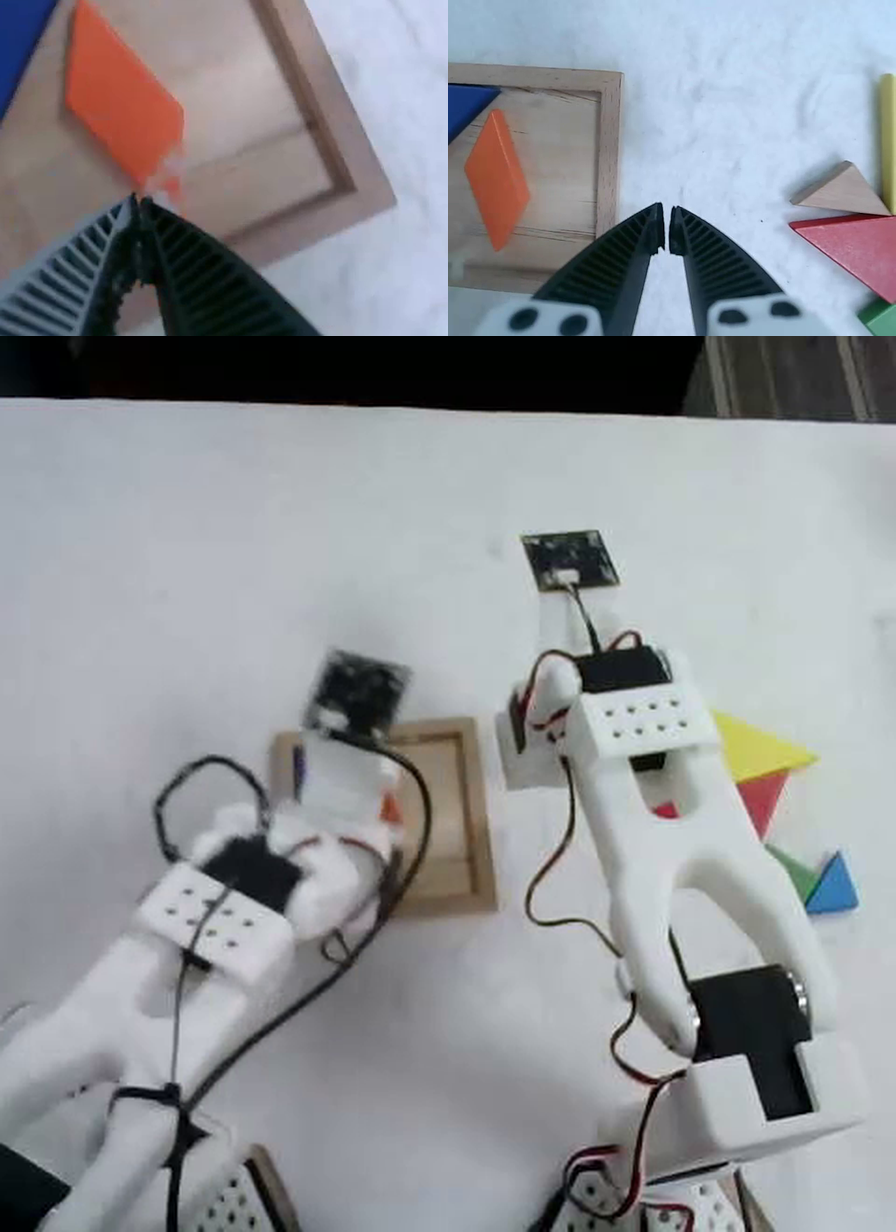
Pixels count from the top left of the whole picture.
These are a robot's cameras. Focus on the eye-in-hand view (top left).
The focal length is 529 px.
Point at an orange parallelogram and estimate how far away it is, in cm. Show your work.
Location: (124, 100)
Edges: (88, 129), (153, 75)
Apparent size = sqrt((153 - 88)^2 + (129 - 75)^2) = 85 px
Real size ≈ 2.4 cm
Depth = focal length * real size / apparent size = 529 * 2.4 / 85 = 14.9 cm
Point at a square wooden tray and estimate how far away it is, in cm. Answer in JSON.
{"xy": [322, 90], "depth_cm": 15.0}
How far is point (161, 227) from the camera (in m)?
0.12
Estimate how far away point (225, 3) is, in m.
0.15
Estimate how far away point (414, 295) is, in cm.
15.5
